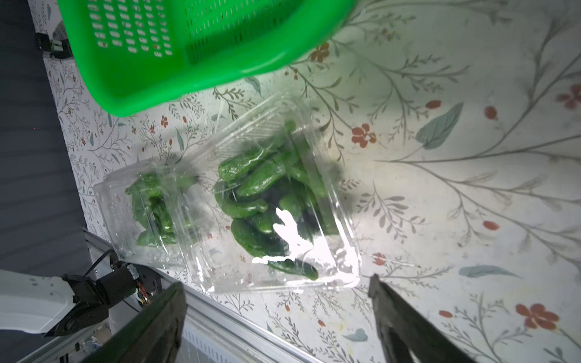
[request] If the camera image were accidentally flipped horizontally twice, which side of the gripper would the small green pepper near (239, 209) be on, left or right?
[reply] left
[request] Measured horizontally, which side edge of the photo is a longer distance from the green basket near (154, 50): right or left?
[reply] right
